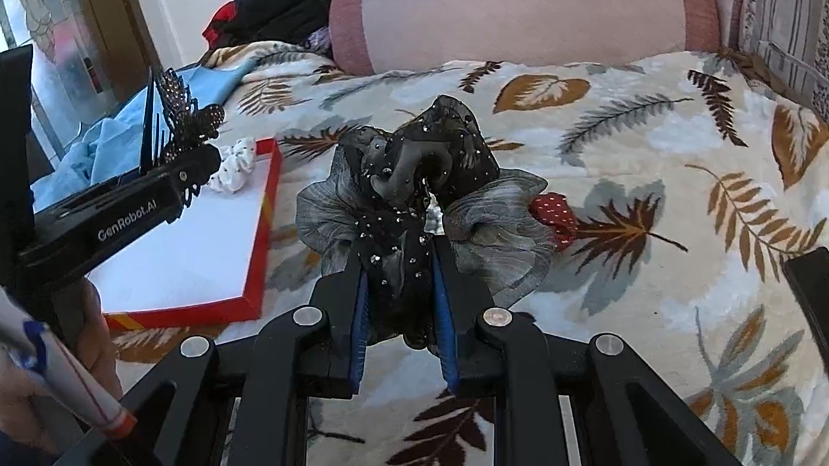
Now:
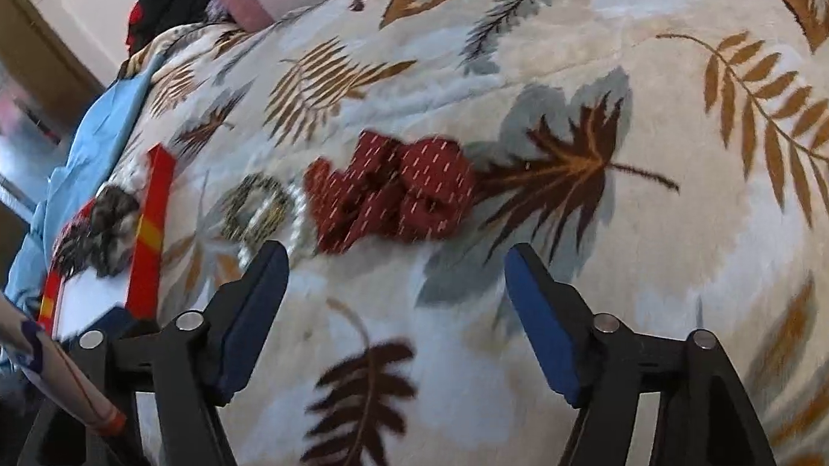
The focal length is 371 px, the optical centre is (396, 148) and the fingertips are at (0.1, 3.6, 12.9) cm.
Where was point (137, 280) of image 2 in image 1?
[255, 248]
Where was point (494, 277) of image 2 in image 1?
[581, 282]
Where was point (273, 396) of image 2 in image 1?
[406, 354]
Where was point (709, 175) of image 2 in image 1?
[705, 246]
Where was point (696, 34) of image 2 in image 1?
[710, 168]
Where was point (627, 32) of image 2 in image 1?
[667, 160]
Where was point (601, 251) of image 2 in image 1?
[642, 276]
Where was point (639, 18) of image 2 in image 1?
[675, 152]
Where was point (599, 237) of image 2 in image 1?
[642, 269]
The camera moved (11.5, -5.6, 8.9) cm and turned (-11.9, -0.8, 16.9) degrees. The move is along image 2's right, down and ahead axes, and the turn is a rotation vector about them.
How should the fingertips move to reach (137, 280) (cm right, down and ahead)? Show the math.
In image 1: (255, 248)
Lens distortion: too large to triangulate
Depth ≈ 23.8 cm
Right of the camera ≈ -21.6 cm
Down from the camera ≈ 10.9 cm
Offset = (right, down, depth) − fingertips = (-21.6, 10.9, 23.8) − (0.1, 3.6, 12.9) = (-21.7, 7.3, 10.9) cm
Would closing now pinch that exact spot? no
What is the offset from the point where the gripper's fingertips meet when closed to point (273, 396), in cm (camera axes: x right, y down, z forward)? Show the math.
In image 1: (406, 354)
Lens distortion: too large to triangulate
Depth ≈ 16.3 cm
Right of the camera ≈ -6.8 cm
Down from the camera ≈ 13.7 cm
Offset = (right, down, depth) − fingertips = (-6.8, 13.7, 16.3) − (0.1, 3.6, 12.9) = (-6.9, 10.1, 3.4) cm
Would closing now pinch that exact spot? no
